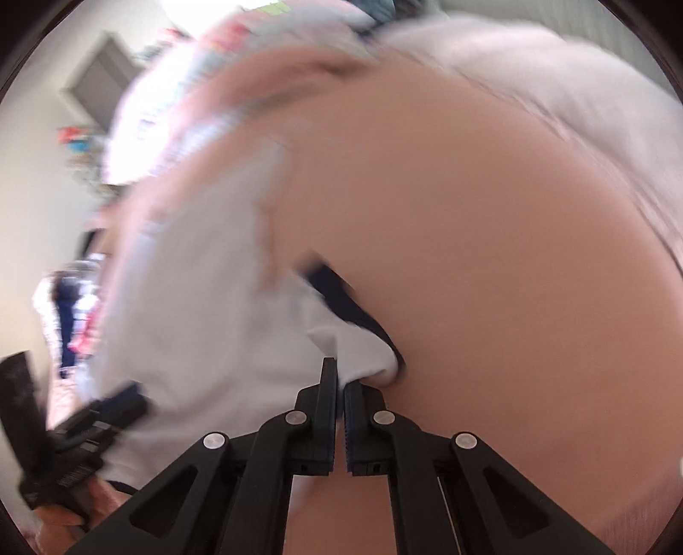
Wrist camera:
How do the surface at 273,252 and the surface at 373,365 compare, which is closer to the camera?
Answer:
Going with the surface at 373,365.
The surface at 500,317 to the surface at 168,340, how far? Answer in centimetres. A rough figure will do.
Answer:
Estimated: 28 centimeters.
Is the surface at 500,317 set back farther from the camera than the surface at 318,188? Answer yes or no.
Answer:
No
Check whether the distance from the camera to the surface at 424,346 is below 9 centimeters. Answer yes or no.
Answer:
No
